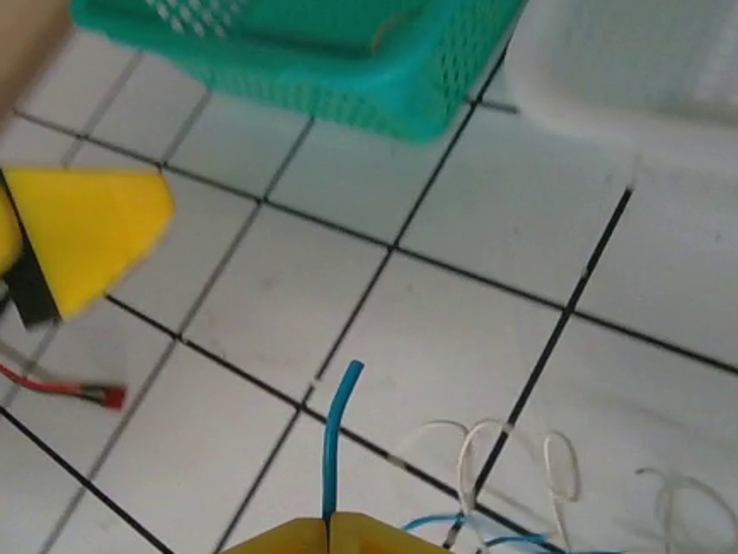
### Between the surface at <437, 553> and the surface at <413, 99>, what's closest to the camera?
surface at <437, 553>

### does the surface at <645, 469> sit further than 60 centimeters away from the lens
Answer yes or no.
No

### distance from camera to the surface at <75, 486>? [centimeters]
37.7

### Work out which of the surface at <600, 237> and the surface at <103, 370> is closer to the camera.
surface at <600, 237>

### How much distance separates the camera from the surface at <362, 101>? [centimeters]
34.5

